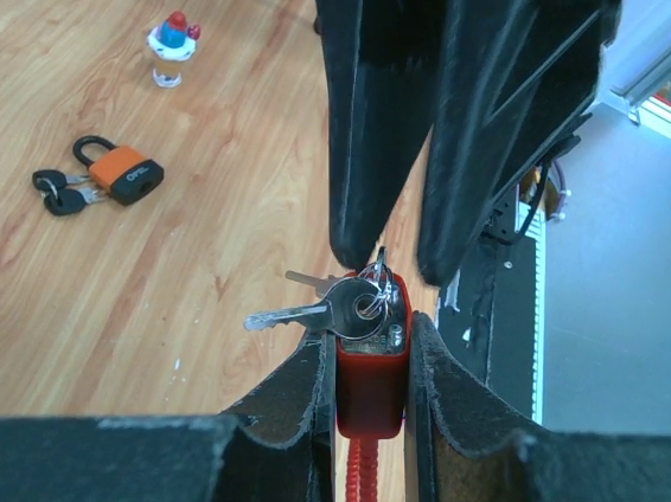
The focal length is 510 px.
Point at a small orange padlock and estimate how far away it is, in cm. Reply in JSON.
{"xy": [126, 172], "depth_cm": 42.9}
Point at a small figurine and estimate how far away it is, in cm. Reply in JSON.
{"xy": [171, 40], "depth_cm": 46.3}
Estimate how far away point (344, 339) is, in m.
0.12
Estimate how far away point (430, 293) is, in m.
0.52
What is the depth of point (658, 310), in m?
0.65
